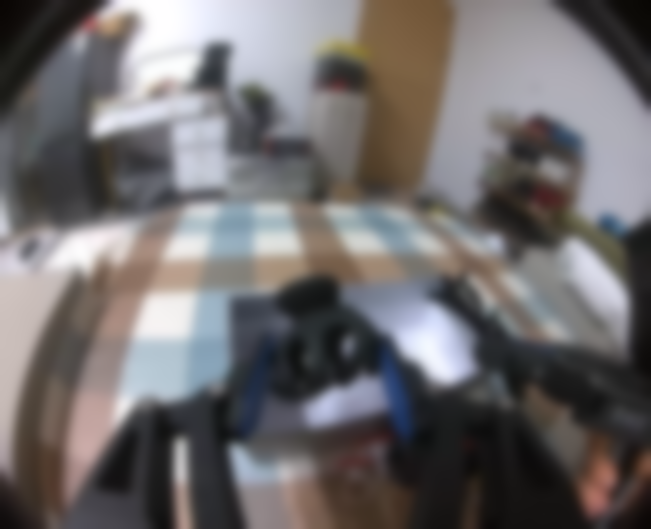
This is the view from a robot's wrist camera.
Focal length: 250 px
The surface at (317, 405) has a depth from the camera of 0.169 m.
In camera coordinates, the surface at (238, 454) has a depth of 0.128 m.
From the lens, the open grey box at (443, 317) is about 0.211 m away.
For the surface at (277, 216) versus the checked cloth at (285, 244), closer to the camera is the checked cloth at (285, 244).
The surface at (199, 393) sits 0.070 m from the camera.
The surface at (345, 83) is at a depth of 1.221 m.
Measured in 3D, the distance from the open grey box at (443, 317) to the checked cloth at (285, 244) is 0.224 m.
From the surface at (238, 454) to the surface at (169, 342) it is 0.116 m.
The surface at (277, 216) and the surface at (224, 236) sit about 0.104 m from each other.
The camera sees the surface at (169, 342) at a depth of 0.187 m.
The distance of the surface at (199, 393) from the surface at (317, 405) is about 0.119 m.
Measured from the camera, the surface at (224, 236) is 0.335 m away.
